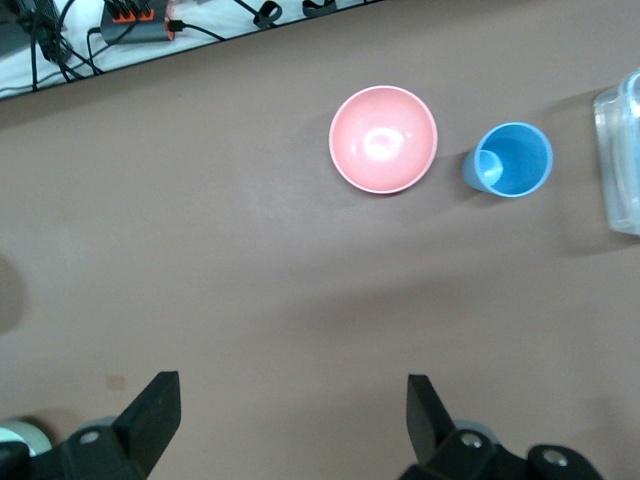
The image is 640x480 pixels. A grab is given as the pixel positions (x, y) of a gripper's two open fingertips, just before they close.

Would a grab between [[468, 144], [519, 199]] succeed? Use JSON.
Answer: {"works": true}

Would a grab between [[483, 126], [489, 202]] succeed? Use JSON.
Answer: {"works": true}

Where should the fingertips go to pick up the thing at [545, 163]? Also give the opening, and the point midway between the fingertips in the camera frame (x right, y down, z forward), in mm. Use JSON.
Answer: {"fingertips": [[494, 126], [515, 198]], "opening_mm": 90, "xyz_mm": [217, -94, 457]}

